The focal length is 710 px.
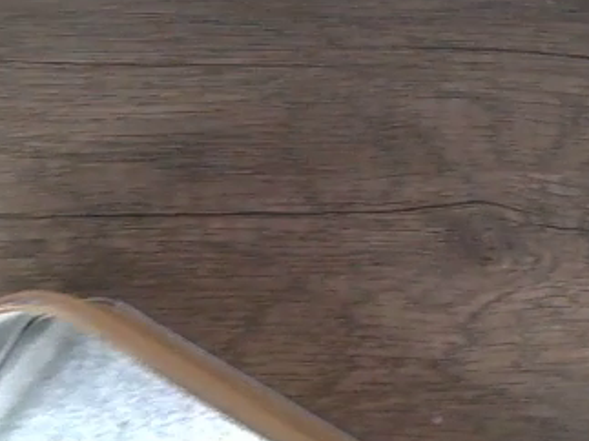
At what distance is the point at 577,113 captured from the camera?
19.0cm

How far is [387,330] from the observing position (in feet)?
0.590

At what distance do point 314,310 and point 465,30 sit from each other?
0.279ft

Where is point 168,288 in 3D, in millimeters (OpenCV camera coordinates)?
(-31, 17, 178)

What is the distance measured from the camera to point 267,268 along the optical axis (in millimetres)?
180

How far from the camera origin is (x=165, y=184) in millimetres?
181

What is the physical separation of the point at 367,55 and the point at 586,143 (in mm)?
63

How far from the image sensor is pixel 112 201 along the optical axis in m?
0.180

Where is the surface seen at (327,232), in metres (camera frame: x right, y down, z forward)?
(0.008, 0.003, 0.182)

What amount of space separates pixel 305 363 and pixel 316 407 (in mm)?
11

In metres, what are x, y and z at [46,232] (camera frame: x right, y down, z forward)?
(-0.062, 0.003, 0.178)

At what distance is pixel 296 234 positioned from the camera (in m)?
0.181

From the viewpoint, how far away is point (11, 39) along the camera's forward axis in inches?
7.22

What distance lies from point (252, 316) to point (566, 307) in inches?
3.18

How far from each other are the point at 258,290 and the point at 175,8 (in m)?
0.077

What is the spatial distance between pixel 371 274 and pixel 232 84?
0.199 ft

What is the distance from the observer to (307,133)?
18.5 cm

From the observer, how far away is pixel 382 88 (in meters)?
0.188
